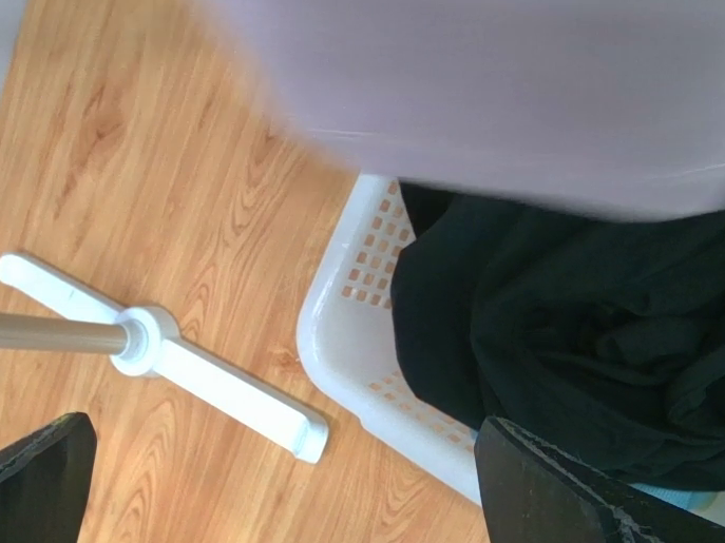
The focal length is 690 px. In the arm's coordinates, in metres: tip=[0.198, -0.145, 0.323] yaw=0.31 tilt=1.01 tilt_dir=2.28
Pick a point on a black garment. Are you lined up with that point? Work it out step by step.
Black garment: at (698, 344)
Where the gripper would land, going straight down: (558, 392)
Gap right in the picture ~ 0.075 m
Gap up in the picture ~ 0.025 m
Picture right, in the arm's axes = (cos(yaw), sin(yaw)) = (cos(0.31), sin(0.31)) = (0.952, 0.305)
Picture up, in the arm's axes = (-sin(yaw), cos(yaw)) = (-0.305, 0.952)
Move = gap right * picture right + gap up * picture up = 0.075 * (0.952, 0.305) + 0.025 * (-0.305, 0.952) = (0.064, 0.047) m
Goal = tip + move = (0.198, -0.145) + (0.064, 0.047) = (0.262, -0.098) m
Length of the move = sqrt(0.064**2 + 0.047**2) = 0.079 m
Lined up (within 0.02 m)? 0.079 >= 0.02, so no
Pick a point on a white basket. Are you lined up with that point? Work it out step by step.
White basket: at (346, 344)
Where the gripper would land, going straight down: (558, 392)
Gap right in the picture ~ -0.097 m
Gap up in the picture ~ 0.027 m
Picture right, in the arm's axes = (cos(yaw), sin(yaw)) = (cos(0.31), sin(0.31)) = (0.952, 0.305)
Picture up, in the arm's axes = (-sin(yaw), cos(yaw)) = (-0.305, 0.952)
Move = gap right * picture right + gap up * picture up = -0.097 * (0.952, 0.305) + 0.027 * (-0.305, 0.952) = (-0.101, -0.004) m
Goal = tip + move = (0.198, -0.145) + (-0.101, -0.004) = (0.097, -0.149) m
Length of the move = sqrt((-0.101)**2 + (-0.004)**2) = 0.101 m
Lined up (within 0.02 m)? 0.101 >= 0.02, so no
